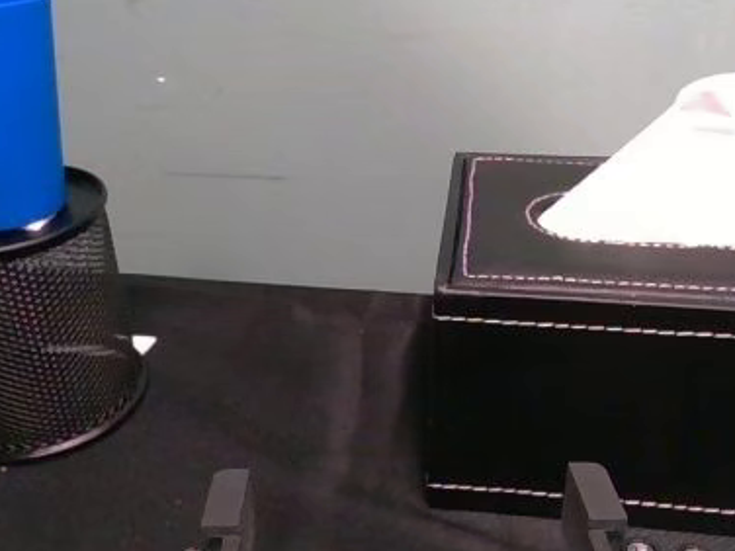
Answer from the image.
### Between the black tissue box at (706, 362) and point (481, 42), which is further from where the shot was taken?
Point (481, 42).

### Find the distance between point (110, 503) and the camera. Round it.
29 cm.

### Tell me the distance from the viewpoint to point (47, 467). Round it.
31 cm.

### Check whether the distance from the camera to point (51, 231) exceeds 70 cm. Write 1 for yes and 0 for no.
0

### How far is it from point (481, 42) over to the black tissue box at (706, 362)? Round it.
42 cm.

